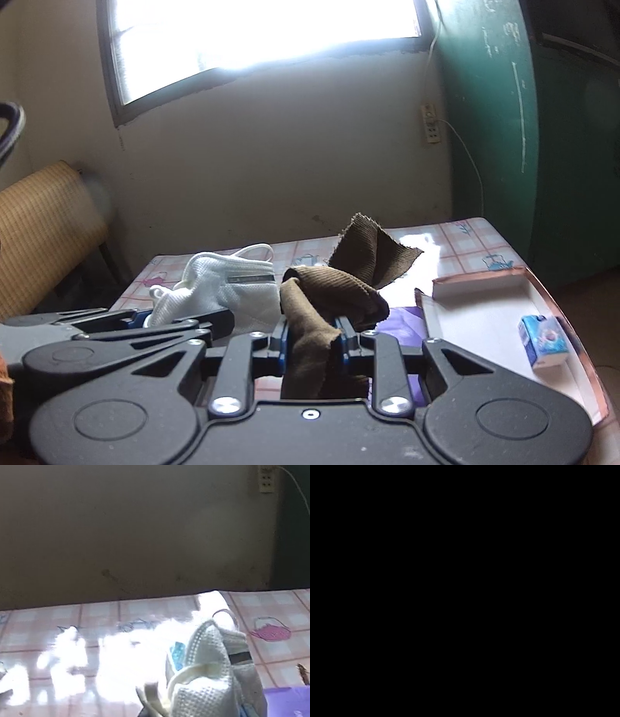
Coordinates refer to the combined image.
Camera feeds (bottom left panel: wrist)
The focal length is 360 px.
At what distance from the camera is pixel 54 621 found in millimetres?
572

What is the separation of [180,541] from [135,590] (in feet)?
0.752

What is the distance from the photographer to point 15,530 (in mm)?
1066

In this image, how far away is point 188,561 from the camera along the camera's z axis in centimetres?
124.8

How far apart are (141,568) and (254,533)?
1.384ft

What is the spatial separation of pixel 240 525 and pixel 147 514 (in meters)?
0.336

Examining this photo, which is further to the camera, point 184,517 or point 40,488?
point 184,517

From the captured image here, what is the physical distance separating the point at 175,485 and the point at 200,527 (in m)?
0.175

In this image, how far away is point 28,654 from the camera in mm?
497

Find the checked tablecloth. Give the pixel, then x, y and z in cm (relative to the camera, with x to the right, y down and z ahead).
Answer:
[47,639], at (-16.5, 7.0, 53.0)

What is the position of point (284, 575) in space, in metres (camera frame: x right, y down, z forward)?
(0.467, -0.061, 1.249)

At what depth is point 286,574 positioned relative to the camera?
122.8cm

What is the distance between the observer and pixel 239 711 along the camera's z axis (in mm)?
123

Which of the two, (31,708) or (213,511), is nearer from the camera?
(31,708)

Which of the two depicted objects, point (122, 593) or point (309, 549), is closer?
point (309, 549)

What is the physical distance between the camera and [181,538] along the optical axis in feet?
3.953

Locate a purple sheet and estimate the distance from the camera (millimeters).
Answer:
(297, 711), 285 millimeters

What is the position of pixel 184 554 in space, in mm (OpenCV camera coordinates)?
(99, -127, 1233)

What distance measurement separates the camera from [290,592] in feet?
2.107
